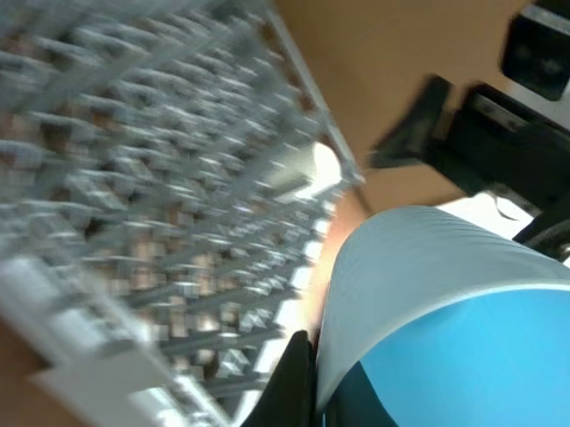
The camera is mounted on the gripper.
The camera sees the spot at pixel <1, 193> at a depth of 23.0 centimetres.
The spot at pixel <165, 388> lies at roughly 25.7 centimetres from the camera.
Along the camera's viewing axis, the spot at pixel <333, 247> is 71.2 centimetres out.
